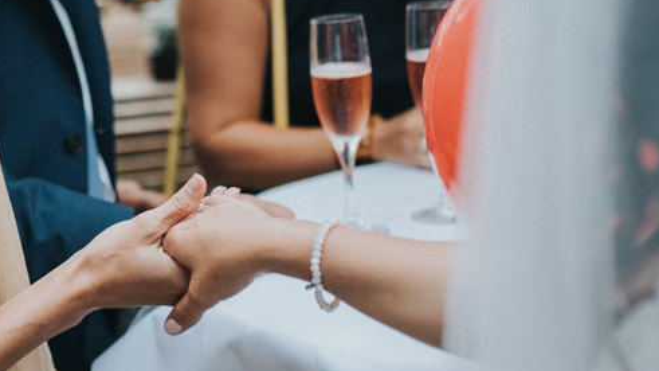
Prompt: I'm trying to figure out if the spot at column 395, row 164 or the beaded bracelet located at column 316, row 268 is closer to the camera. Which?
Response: The beaded bracelet located at column 316, row 268.

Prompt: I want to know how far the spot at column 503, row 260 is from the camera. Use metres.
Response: About 1.073 m.

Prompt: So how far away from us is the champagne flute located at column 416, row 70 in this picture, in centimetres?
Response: About 164.2 cm.

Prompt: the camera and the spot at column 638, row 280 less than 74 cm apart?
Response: No.

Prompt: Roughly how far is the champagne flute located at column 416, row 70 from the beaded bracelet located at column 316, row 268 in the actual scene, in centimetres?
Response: About 36.3 cm.

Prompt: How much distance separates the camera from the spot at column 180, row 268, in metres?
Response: About 1.357 m.

